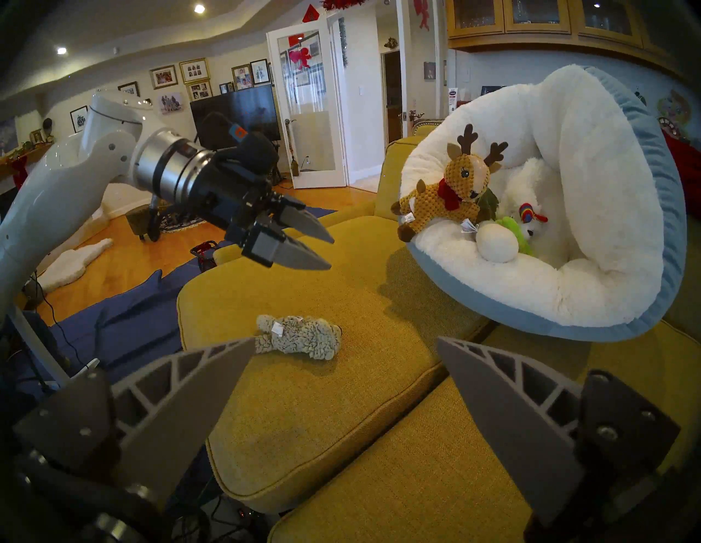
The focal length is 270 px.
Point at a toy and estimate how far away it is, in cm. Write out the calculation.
Location: (312, 336)
Edges: (296, 352), (300, 316)
Span in pixels = sqrt((300 - 296)^2 + (352 - 316)^2) = 36 px
Actual span ≈ 5.2 cm
Distance = focal length * actual span / span in pixels = 270 * 5.2 / 36 = 39.0 cm
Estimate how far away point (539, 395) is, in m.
0.067
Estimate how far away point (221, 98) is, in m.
3.774
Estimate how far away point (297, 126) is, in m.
3.578
